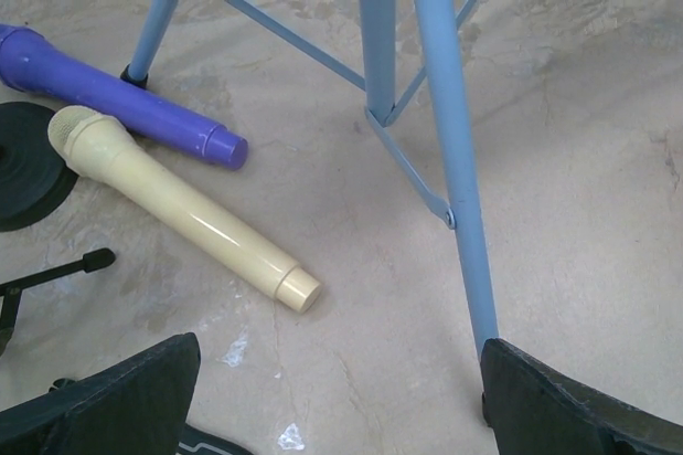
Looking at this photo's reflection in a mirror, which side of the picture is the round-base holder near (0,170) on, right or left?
right

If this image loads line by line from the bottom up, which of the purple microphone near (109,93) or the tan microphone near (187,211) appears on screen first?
the tan microphone

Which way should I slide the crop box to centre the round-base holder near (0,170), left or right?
left

